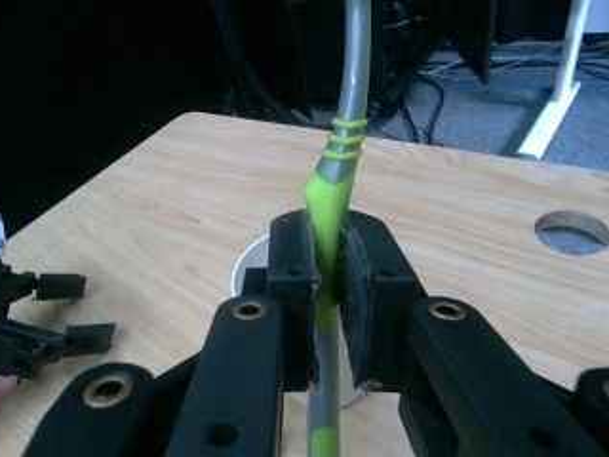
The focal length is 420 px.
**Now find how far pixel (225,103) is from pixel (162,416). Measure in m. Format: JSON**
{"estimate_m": 1.598}

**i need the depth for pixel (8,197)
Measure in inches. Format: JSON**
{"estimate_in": 38.7}

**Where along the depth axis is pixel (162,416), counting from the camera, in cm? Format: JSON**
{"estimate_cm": 6.0}

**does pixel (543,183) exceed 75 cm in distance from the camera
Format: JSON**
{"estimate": false}

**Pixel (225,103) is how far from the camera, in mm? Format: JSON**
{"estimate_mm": 1552}

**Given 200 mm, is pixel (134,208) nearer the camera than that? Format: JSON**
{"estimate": false}

